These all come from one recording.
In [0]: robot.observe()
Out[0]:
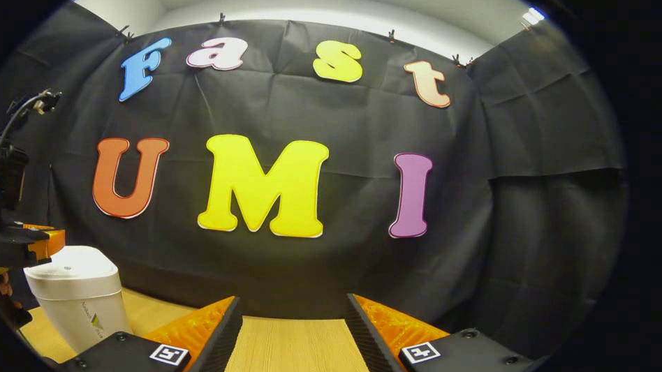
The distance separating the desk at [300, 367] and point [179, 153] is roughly 76.5 cm.
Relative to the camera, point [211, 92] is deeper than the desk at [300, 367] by 24.7 cm.
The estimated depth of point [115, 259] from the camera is 43.9 cm.
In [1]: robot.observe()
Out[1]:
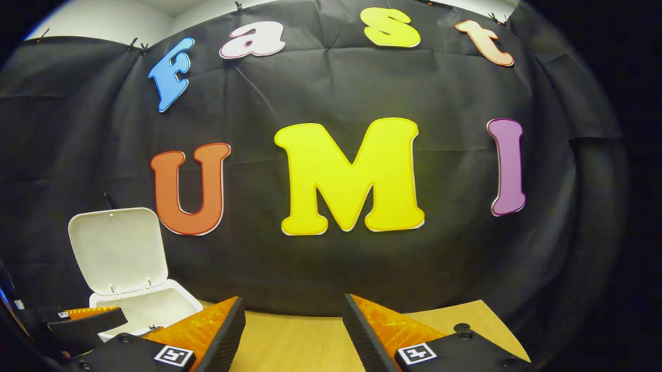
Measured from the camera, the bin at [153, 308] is 29.2 cm away.
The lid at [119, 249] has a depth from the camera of 26.3 cm.
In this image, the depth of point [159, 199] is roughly 59.4 cm.
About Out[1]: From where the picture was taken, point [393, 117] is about 53.3 cm away.
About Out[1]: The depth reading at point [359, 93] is 54.8 cm.
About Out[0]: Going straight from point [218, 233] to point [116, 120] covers 66.4 cm.
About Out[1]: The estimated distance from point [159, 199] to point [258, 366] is 66.7 cm.
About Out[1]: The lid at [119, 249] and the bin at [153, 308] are 17.2 cm apart.
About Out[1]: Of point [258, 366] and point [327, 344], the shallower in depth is point [258, 366].
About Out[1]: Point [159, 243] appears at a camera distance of 35.0 cm.
